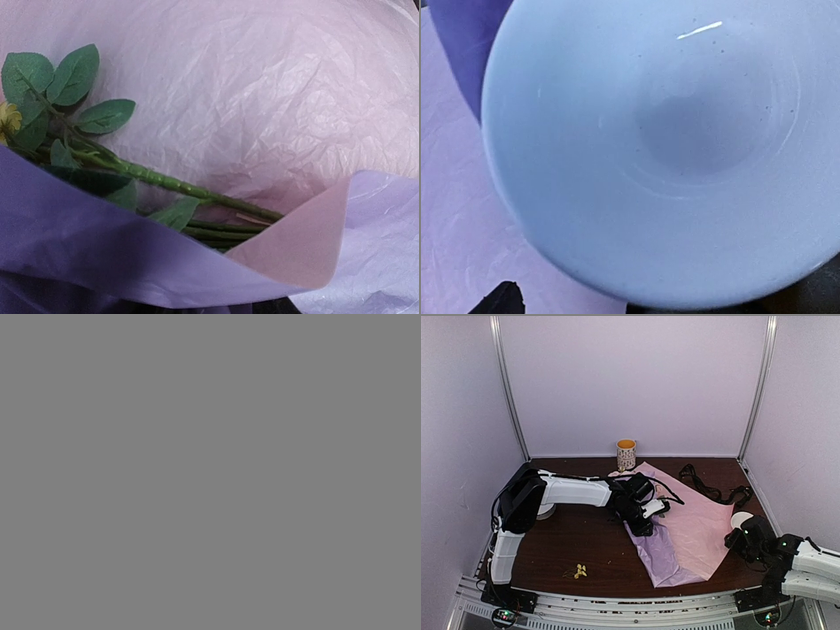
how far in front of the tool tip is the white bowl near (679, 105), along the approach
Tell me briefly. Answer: About 1.3 inches.
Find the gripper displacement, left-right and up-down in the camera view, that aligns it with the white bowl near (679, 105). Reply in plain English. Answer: 0.8 inches right and 2.2 inches up to line up with the white bowl near (679, 105).
